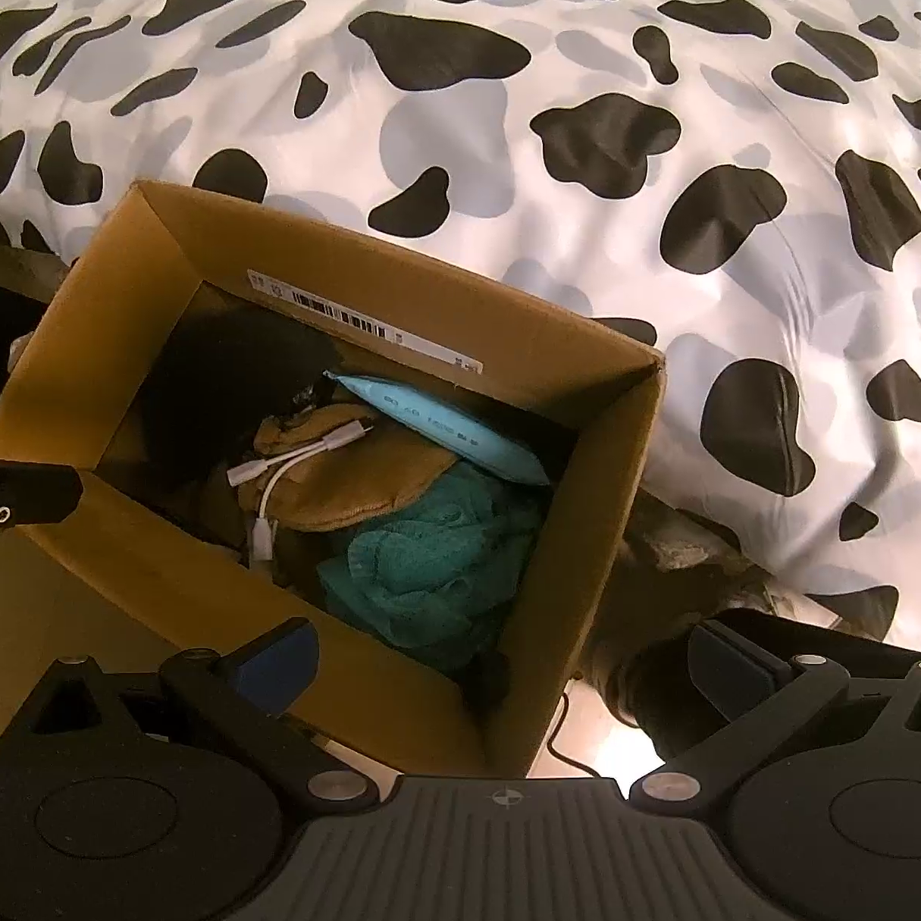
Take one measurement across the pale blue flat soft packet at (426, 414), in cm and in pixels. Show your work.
True span ≈ 10.6 cm
Edge pixels: (356, 376), (549, 483)
Span in pixels = √((549 − 356)² + (483 − 376)²) = 221 px
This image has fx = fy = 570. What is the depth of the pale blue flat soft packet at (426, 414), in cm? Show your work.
Depth = focal length × true span ÷ span in pixels = 570 × 10.6 ÷ 221 = 27.3 cm
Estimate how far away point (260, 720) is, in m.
0.070
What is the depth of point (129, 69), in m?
0.225
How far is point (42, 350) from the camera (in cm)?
18.6
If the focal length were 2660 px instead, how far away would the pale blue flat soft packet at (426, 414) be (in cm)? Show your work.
Depth = focal length × true span ÷ span in pixels = 2660 × 10.6 ÷ 221 = 127.6 cm
